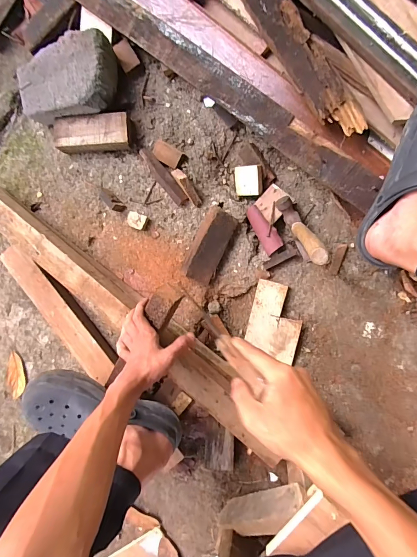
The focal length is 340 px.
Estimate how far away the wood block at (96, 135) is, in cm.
70.9
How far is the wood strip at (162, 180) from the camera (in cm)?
69.6
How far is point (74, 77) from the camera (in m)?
0.636
